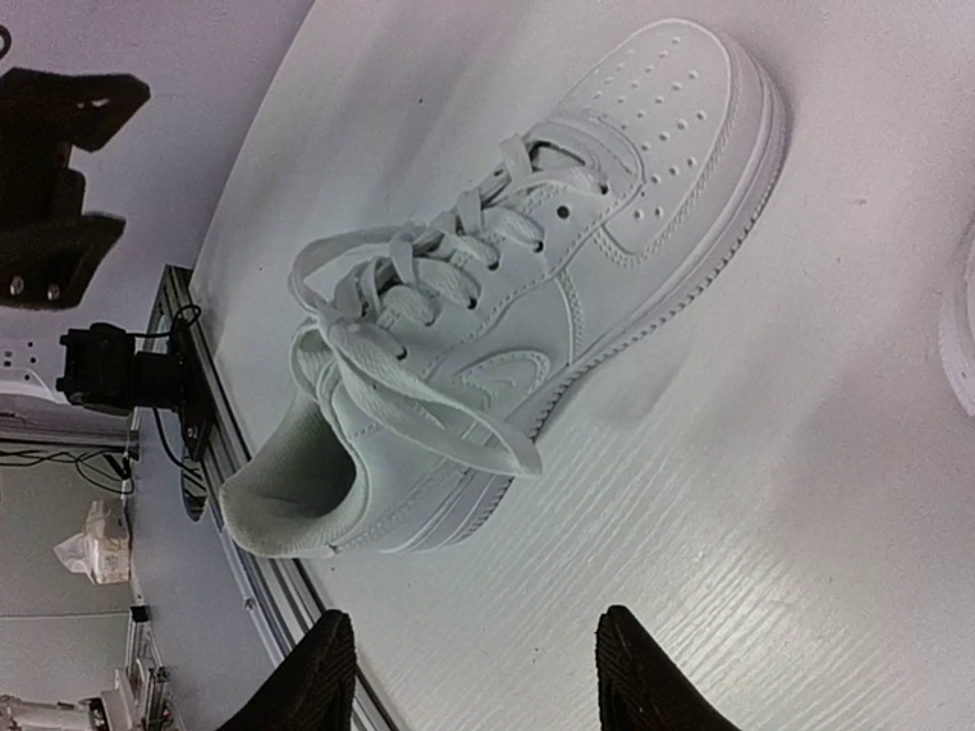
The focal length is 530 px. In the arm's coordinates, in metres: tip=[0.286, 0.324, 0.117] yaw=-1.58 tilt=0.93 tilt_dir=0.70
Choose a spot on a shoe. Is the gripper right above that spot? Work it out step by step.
Shoe: at (448, 341)
Spot straight below the gripper: (688, 543)
Error right in the picture ≈ -0.040 m
Error up in the picture ≈ 0.069 m
Picture right, in the arm's axes = (cos(yaw), sin(yaw)) = (cos(-1.58), sin(-1.58)) = (-0.009, -1.000)
Picture up, in the arm's axes = (-sin(yaw), cos(yaw)) = (1.000, -0.009)
Move = error right × picture right + error up × picture up = -0.040 × (-0.009, -1.000) + 0.069 × (1.000, -0.009) = (0.069, 0.039) m
Goal = tip + move = (0.286, 0.324) + (0.069, 0.039) = (0.355, 0.363) m
Length of the move = √(0.069² + 0.039²) = 0.079 m
Lined up (within 0.02 m)? 0.079 ≥ 0.02, so no
